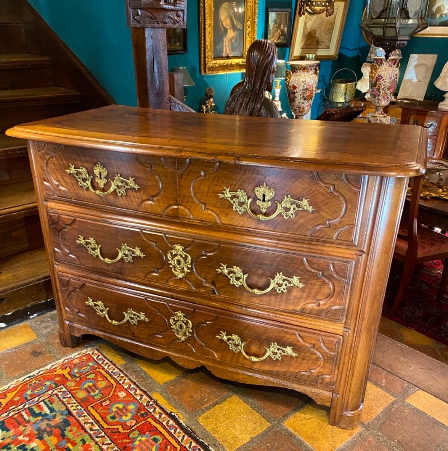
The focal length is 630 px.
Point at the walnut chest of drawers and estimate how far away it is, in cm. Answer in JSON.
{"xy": [225, 241], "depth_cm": 185.4}
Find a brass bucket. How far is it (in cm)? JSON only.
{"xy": [342, 88], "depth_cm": 472.9}
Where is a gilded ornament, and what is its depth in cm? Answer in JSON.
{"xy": [264, 202], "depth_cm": 178.6}
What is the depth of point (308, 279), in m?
1.82
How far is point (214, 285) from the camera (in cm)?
192.1
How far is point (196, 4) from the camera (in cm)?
351.0
